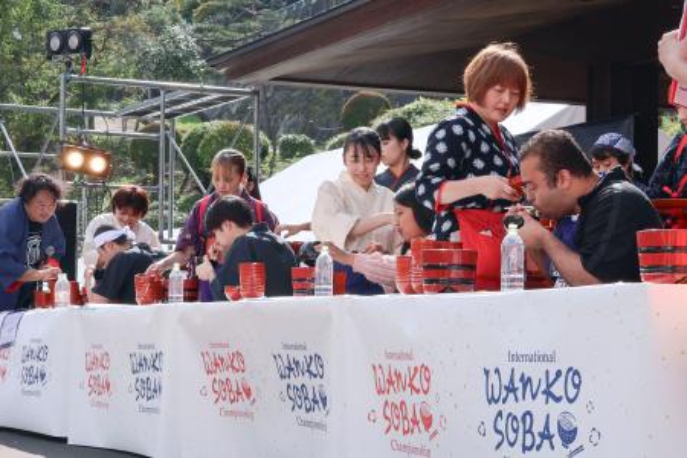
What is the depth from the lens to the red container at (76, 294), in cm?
1186.5
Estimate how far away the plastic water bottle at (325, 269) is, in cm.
767.8
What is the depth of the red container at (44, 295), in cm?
1223.3
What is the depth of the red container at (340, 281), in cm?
819.5
